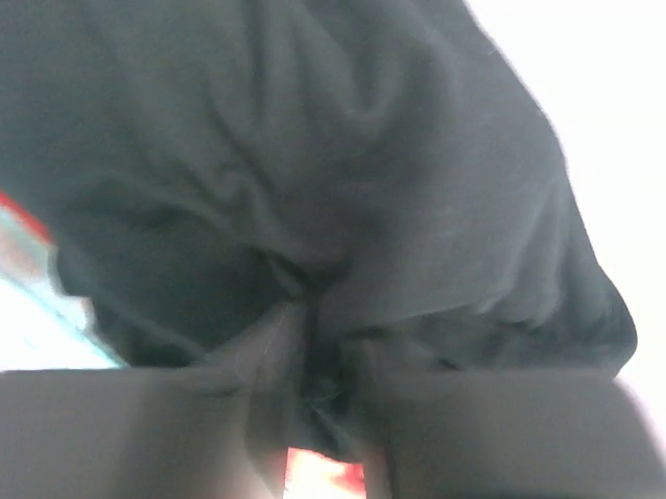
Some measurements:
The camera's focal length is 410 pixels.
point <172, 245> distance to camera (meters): 0.14
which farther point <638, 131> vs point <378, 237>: point <638, 131>
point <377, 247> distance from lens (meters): 0.14
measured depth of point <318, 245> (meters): 0.14
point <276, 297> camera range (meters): 0.14
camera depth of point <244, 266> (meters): 0.14
